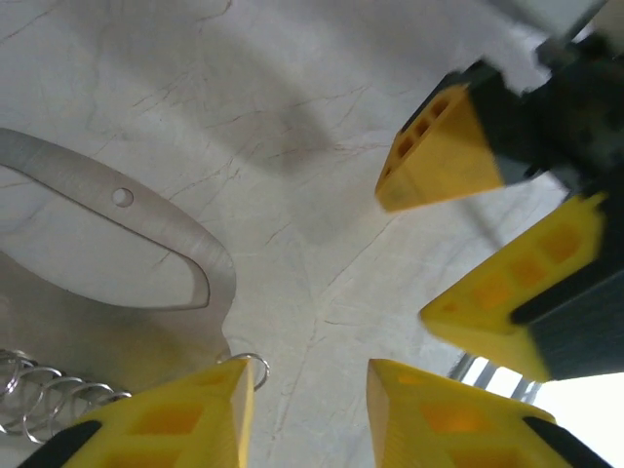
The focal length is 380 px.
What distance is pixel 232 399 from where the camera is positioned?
0.239 feet

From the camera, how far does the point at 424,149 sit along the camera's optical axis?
177 millimetres

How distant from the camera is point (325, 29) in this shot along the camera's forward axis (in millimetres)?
218

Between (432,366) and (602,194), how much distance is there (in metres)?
0.15

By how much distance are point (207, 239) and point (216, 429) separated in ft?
0.39

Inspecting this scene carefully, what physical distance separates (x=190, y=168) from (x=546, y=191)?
0.26m

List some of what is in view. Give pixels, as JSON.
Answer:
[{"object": "keyring", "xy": [262, 361]}]

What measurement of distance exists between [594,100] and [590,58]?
0.02m

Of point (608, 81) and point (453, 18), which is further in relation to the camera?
point (453, 18)

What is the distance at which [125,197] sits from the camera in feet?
0.53

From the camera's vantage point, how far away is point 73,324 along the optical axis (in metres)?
0.15

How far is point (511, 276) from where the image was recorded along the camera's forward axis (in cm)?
11.0

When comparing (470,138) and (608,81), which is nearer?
(608,81)

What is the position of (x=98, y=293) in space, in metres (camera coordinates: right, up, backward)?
(-0.083, -0.023, -0.151)

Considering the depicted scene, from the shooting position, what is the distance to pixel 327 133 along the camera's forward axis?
0.686 ft

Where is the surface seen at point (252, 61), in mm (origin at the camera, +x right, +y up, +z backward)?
(-28, 89, -195)

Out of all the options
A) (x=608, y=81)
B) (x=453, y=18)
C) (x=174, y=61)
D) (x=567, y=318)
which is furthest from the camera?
(x=453, y=18)

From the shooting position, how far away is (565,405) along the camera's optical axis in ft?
0.87
